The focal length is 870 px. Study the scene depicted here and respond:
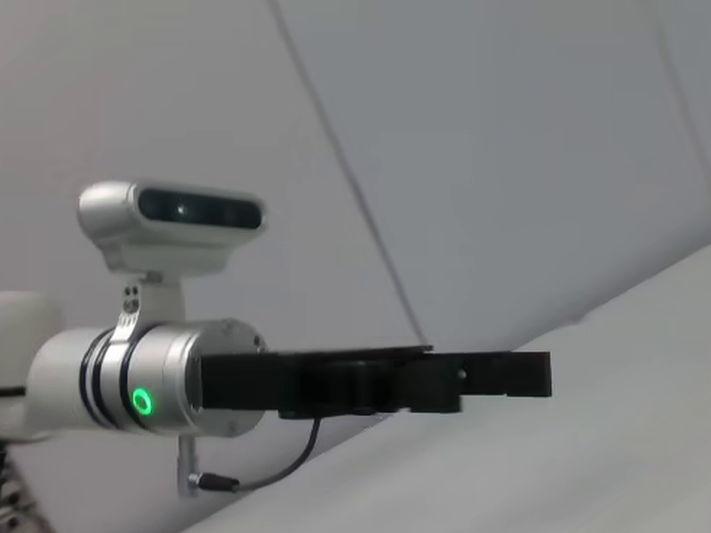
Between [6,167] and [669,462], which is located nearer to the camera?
[669,462]

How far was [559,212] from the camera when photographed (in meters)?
0.933

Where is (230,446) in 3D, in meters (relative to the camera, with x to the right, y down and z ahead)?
(-0.120, 0.174, 0.848)

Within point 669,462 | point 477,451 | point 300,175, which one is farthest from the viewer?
point 300,175

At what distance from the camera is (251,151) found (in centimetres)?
83.1

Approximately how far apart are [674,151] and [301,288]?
0.441 meters

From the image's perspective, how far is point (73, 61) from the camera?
2.609 ft

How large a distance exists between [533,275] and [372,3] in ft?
1.068

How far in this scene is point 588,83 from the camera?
3.032 ft

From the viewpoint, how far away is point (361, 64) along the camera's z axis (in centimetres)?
85.8

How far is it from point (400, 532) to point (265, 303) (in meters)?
0.290

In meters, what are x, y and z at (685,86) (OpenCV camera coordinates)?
(0.359, -0.196, 0.954)

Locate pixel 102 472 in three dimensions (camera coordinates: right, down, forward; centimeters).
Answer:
(-23.7, 19.4, 83.4)

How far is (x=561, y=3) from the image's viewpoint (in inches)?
35.68

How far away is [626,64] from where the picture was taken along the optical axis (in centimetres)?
93.3

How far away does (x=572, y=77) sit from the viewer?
3.015ft

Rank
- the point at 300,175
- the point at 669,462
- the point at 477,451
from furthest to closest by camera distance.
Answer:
the point at 300,175, the point at 477,451, the point at 669,462

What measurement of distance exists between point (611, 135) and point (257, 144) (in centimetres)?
38.4

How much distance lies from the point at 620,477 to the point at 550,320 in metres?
0.378

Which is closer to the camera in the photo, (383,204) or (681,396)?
(681,396)

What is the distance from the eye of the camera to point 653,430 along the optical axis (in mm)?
612

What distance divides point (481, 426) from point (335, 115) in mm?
329
